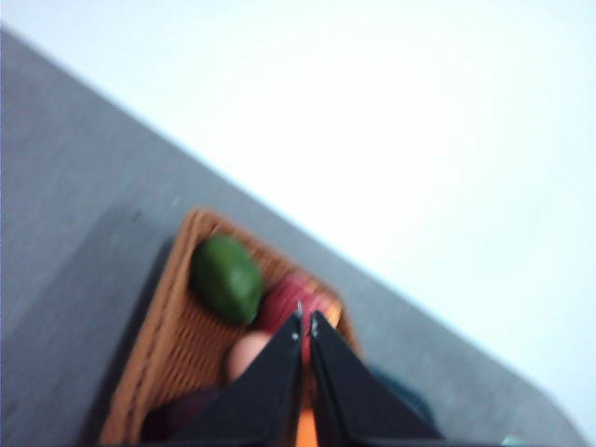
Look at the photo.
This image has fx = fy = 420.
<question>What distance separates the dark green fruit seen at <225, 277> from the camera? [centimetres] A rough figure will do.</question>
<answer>I'd estimate 36 centimetres.</answer>
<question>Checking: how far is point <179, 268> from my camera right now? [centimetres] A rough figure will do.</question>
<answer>30 centimetres.</answer>
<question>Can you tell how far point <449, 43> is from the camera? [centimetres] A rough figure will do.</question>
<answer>Maybe 67 centimetres.</answer>
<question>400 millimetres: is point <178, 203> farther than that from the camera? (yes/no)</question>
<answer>yes</answer>
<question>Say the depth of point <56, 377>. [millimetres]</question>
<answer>I'd estimate 249 millimetres.</answer>
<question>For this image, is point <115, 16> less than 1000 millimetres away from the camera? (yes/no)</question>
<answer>yes</answer>
